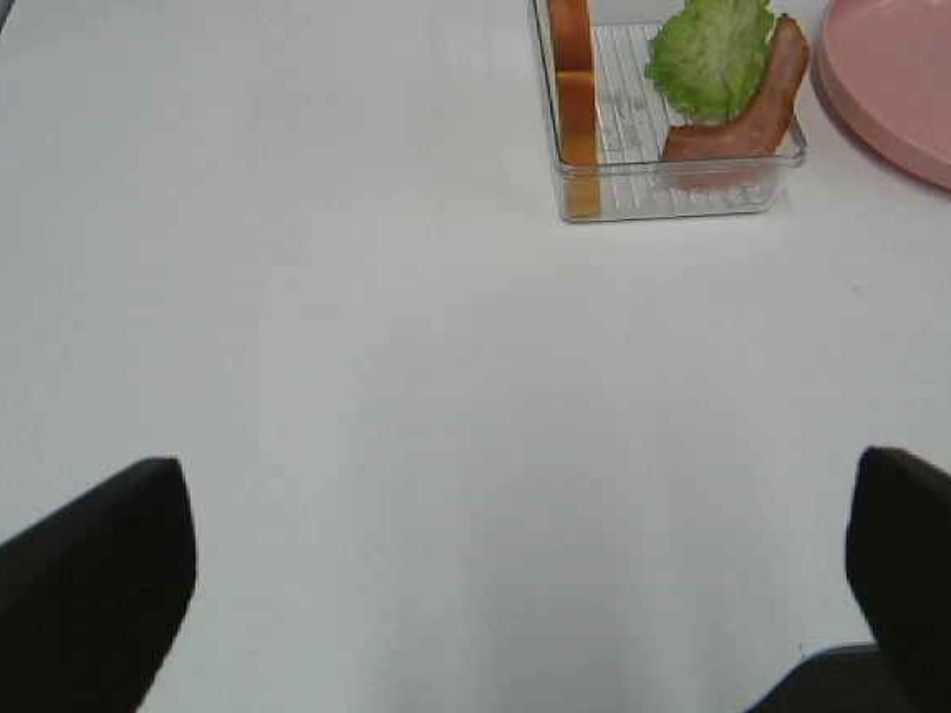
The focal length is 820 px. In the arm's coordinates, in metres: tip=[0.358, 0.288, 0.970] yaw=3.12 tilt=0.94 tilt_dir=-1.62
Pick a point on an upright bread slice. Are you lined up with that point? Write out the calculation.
Upright bread slice: at (569, 50)
Spot straight below the gripper: (484, 711)
Gap right in the image ≈ 0.030 m
Gap up in the image ≈ 0.263 m
Image right, in the arm's axes = (cos(yaw), sin(yaw)) = (cos(3.12), sin(3.12)) = (-1.000, 0.022)
Image up, in the arm's axes = (-sin(yaw), cos(yaw)) = (-0.022, -1.000)
Move = gap right × image right + gap up × image up = 0.030 × (-1.000, 0.022) + 0.263 × (-0.022, -1.000) = (-0.036, -0.262) m
Target = tip + move = (0.358, 0.288) + (-0.036, -0.262) = (0.322, 0.026) m
Distance to move = √((-0.036)² + (-0.262)²) = 0.264 m
Lined up (within 0.02 m)? 0.264 ≥ 0.02, so no
